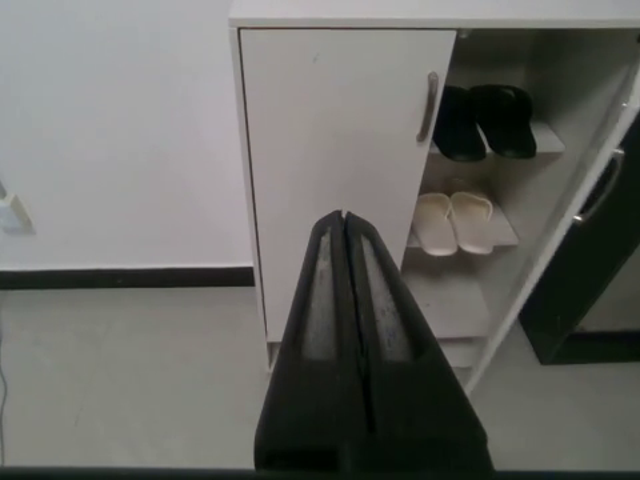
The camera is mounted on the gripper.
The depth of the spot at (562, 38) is 0.628 m.
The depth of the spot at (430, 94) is 0.483 m.
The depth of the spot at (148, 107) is 0.732 m.
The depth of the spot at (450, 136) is 0.620 m.
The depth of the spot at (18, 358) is 0.902 m.
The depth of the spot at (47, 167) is 0.798 m.
